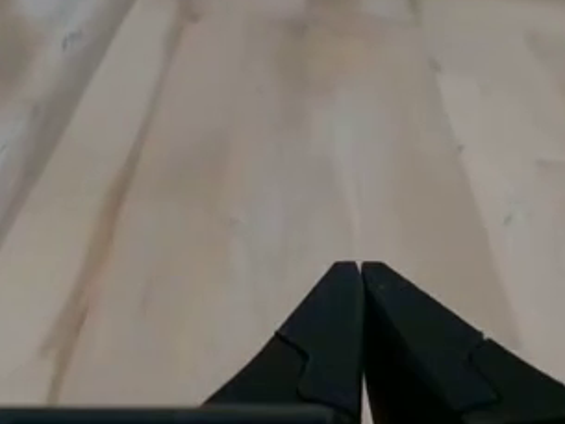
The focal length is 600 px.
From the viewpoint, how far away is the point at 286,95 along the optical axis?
1.295 feet

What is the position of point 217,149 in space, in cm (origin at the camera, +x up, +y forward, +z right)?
(3.7, 34.5, -3.7)

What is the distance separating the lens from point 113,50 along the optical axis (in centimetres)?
42.0

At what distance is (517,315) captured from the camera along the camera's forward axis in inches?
10.68

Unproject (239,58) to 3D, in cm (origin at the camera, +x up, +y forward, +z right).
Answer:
(11.1, 42.8, -3.0)

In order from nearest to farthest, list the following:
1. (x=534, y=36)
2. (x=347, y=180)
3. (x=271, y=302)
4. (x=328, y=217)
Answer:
(x=271, y=302), (x=328, y=217), (x=347, y=180), (x=534, y=36)

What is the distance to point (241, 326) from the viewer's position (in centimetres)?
25.6

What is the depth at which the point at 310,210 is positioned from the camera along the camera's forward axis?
314 millimetres

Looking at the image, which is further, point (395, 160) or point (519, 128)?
point (519, 128)

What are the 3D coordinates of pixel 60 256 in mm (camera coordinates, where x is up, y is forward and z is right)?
(-20, 276, -101)

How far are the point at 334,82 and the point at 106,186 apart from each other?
0.178 m

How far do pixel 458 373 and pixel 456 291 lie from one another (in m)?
0.223

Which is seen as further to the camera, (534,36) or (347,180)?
(534,36)

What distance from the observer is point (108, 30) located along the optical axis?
442 mm

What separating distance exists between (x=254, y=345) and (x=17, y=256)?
11.6 cm

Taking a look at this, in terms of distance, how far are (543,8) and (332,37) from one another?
23.3 centimetres

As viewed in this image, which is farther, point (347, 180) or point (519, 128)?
point (519, 128)

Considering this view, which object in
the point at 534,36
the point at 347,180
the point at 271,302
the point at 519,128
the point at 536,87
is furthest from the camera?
the point at 534,36

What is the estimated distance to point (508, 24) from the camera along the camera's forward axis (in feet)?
1.688

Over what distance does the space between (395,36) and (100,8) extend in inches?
9.29

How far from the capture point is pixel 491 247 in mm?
303

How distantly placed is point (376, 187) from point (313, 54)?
153 mm

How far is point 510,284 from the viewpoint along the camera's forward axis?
0.937ft
